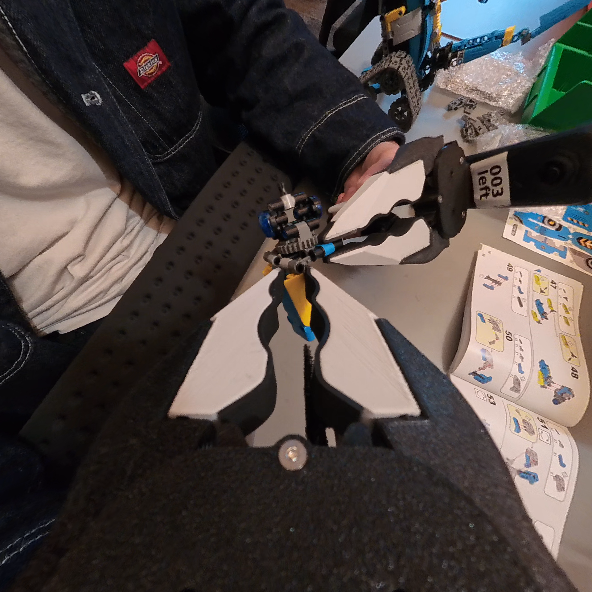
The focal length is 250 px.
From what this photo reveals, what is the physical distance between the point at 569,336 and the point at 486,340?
108 mm

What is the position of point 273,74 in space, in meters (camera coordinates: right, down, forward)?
(-0.027, -0.269, 0.301)

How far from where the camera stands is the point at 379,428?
2.41 inches

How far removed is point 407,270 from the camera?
1.047 ft

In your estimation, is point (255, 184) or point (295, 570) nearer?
point (295, 570)

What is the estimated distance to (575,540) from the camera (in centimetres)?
23.1

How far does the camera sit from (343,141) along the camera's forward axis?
0.932 feet

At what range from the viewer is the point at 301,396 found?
0.26m

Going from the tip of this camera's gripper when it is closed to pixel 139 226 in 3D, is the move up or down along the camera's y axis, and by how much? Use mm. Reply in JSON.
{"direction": "up", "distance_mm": 81}

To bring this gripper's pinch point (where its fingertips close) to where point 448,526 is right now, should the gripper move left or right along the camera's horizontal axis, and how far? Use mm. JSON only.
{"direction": "right", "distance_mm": 27}

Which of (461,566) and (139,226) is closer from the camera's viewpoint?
(461,566)

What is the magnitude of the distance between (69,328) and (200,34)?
386 mm

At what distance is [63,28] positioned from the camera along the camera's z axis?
18.1cm

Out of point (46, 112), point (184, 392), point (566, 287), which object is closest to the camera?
point (184, 392)

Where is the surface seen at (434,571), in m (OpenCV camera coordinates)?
(0.021, 0.042, 0.038)

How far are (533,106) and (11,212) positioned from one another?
2.140 feet

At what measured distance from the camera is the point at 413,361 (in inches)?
3.04

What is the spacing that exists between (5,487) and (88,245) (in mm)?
234

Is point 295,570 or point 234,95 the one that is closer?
point 295,570

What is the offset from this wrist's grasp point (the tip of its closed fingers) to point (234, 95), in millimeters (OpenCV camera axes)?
(-81, -249, 175)

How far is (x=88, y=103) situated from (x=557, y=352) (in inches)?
20.33

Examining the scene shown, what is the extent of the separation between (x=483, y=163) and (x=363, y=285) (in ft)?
0.52

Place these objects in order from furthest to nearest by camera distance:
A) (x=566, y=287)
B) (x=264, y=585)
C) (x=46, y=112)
1. (x=566, y=287)
2. (x=46, y=112)
3. (x=264, y=585)

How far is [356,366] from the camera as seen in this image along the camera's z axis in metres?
0.08

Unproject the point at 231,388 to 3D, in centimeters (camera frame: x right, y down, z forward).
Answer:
(-1.8, 2.6, 6.9)

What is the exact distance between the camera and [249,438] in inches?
9.81

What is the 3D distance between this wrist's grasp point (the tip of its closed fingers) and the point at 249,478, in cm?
11.6
